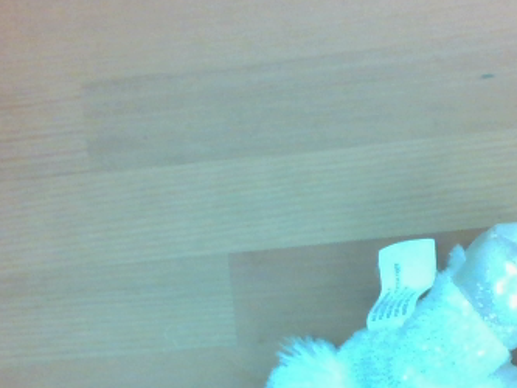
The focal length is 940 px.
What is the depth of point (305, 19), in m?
0.45
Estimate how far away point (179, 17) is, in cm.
45.1
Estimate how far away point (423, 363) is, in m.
0.39
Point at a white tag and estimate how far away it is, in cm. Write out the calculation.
Location: (401, 280)
Opposite edges: (397, 323), (411, 240)
Size in the image = sqrt((411 - 397)**2 + (323 - 240)**2) = 84 px
Actual size ~ 3.8 cm
Distance from the camera = focal length * actual size / size in the image = 940 * 3.8 / 84 = 42.5 cm
